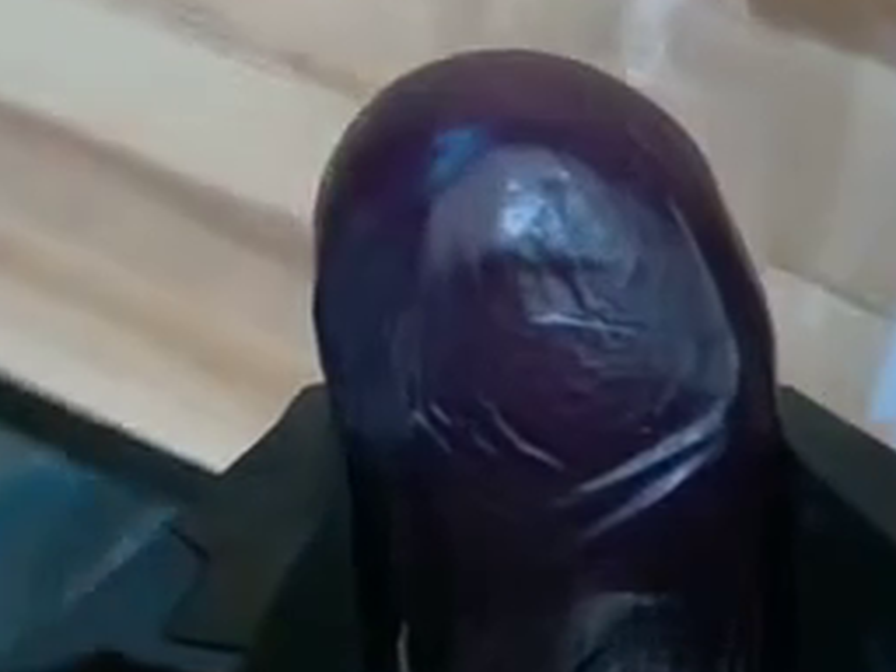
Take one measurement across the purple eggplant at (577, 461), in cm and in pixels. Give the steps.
Physical size: about 3.4 cm
Endpoints: (351, 472), (777, 452)
Size in the image = sqrt((777 - 351)^2 + (472 - 452)^2) = 426 px
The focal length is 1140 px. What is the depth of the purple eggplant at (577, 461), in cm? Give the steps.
Distance from the camera = focal length * physical size / size in the image = 1140 * 3.4 / 426 = 9.1 cm
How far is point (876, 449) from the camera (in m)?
0.091
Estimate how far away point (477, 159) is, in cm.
8.7
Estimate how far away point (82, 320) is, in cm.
33.2
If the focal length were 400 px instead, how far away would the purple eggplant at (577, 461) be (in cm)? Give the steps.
Distance from the camera = focal length * physical size / size in the image = 400 * 3.4 / 426 = 3.2 cm
